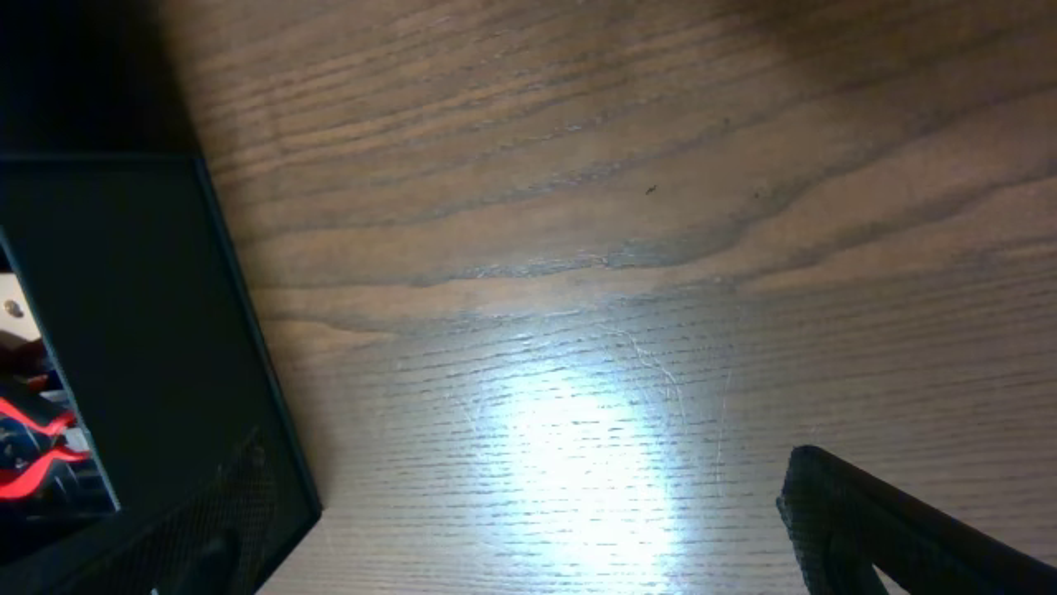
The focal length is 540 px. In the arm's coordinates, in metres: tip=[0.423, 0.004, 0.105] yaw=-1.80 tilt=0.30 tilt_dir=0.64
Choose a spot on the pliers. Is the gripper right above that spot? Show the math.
Pliers: at (42, 415)
Going straight down, the gripper lands at: (596, 318)
Error right in the picture ≈ -0.246 m
Error up in the picture ≈ -0.053 m
Picture right, in the arm's axes = (cos(yaw), sin(yaw)) = (cos(-1.80), sin(-1.80)) = (-0.227, -0.974)
Picture up, in the arm's axes = (-sin(yaw), cos(yaw)) = (0.974, -0.227)
Move = error right × picture right + error up × picture up = -0.246 × (-0.227, -0.974) + (-0.053) × (0.974, -0.227) = (0.004, 0.252) m
Target = tip + move = (0.423, 0.004) + (0.004, 0.252) = (0.427, 0.256) m
Distance to move = √(0.004² + 0.252²) = 0.252 m
Lined up (within 0.02 m)? 0.252 ≥ 0.02, so no
